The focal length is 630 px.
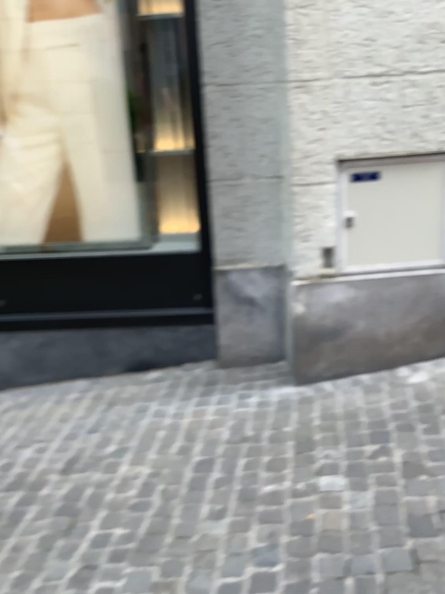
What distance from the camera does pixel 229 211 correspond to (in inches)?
128

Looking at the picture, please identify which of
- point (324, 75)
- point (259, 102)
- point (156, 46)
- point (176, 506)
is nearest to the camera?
point (176, 506)

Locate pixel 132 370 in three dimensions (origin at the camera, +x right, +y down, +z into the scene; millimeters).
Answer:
(-520, 426, 3663)

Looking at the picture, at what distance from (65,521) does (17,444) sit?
2.51 ft

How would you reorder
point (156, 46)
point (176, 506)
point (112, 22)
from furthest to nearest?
point (156, 46) > point (112, 22) > point (176, 506)

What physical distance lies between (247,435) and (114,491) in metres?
0.62

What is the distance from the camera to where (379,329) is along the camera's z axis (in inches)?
122

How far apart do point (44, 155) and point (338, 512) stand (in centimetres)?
242

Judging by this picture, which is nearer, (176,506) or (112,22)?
(176,506)

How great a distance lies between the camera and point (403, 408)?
2755 mm

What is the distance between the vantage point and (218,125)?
309 cm

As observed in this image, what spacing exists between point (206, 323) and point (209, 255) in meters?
0.40

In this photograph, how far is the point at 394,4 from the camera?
2.71m

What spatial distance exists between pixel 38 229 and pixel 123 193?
0.54 metres

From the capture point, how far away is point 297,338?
312 cm

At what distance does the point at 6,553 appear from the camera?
229cm

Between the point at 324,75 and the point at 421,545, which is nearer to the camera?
the point at 421,545

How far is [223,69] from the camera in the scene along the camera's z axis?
301 centimetres

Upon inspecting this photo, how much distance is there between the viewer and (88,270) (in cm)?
357

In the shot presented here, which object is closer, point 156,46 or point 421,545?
point 421,545

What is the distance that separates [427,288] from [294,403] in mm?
846

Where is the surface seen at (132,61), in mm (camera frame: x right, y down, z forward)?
(-476, -1248, 3388)

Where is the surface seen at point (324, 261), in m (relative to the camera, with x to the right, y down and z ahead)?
(0.48, -0.17, 3.00)
